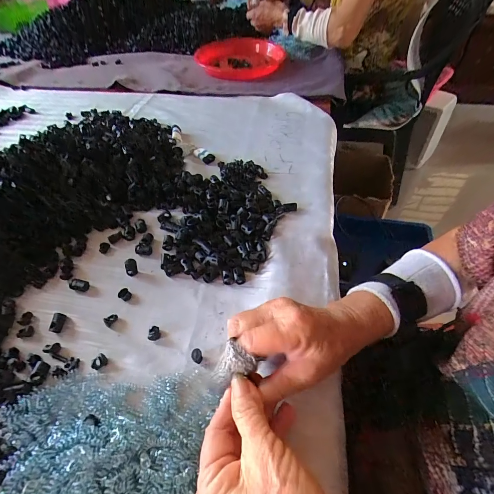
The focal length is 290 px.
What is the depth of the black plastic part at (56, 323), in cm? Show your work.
Edges: (61, 313), (54, 333)
True size ≈ 2.2 cm
Size in the image = √((61 − 54)² + (333 − 313)²) = 21 px
Depth = focal length × true size / size in the image = 290 × 2.2 / 21 = 30.4 cm
